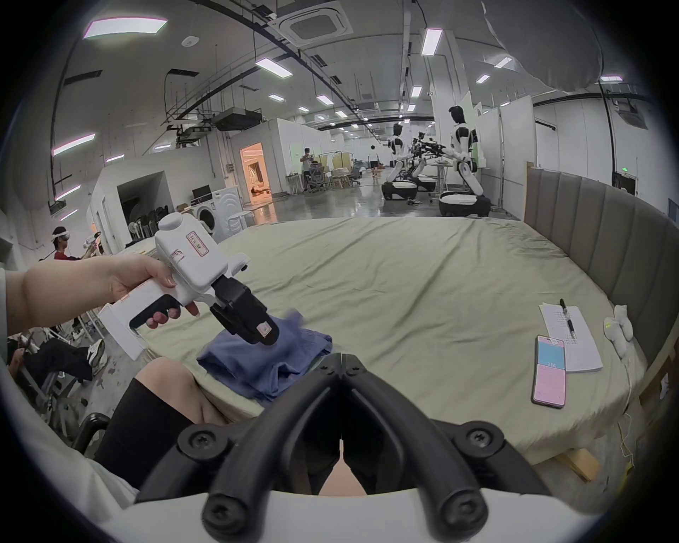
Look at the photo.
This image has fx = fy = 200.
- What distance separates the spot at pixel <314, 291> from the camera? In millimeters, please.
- 558mm
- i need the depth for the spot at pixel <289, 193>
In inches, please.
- 284.1in
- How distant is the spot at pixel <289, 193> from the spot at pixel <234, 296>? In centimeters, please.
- 781.3cm
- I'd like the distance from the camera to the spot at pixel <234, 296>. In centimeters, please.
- 24.2cm
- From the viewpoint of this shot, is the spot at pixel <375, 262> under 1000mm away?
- yes
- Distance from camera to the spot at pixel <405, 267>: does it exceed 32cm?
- yes
